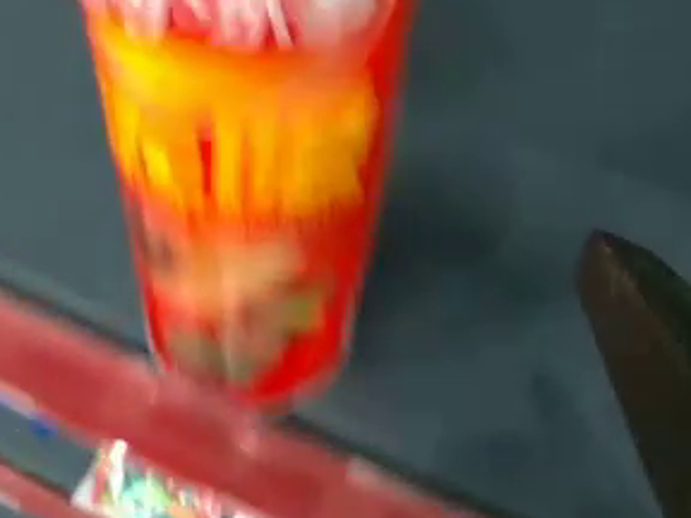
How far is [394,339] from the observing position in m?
0.26

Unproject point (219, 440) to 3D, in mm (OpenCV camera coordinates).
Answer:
(-39, 56, 240)

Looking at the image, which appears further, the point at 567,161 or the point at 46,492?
the point at 46,492

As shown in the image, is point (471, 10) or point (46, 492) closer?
point (471, 10)

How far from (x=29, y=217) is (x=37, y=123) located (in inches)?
1.80

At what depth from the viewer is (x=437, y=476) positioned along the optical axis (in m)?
0.24

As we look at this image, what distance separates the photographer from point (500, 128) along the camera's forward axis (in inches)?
12.45

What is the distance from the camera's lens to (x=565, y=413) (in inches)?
10.03

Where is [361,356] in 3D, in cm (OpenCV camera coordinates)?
(0.5, 3.1, 25.5)

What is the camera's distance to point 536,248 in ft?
0.94

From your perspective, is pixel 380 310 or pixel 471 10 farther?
pixel 471 10

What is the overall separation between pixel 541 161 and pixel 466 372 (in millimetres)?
95

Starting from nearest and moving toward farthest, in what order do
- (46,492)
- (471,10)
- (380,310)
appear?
(380,310)
(471,10)
(46,492)

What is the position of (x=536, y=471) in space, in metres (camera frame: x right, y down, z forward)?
(0.055, 0.063, 0.243)

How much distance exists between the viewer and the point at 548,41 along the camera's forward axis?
0.34m

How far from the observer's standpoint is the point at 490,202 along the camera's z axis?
29.6 cm

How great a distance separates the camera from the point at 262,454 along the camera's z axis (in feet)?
0.78

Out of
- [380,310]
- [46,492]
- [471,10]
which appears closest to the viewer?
[380,310]

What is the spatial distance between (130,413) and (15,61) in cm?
15.9

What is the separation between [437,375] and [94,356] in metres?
0.11

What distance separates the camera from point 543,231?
0.960 feet

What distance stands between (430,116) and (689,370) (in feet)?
0.73
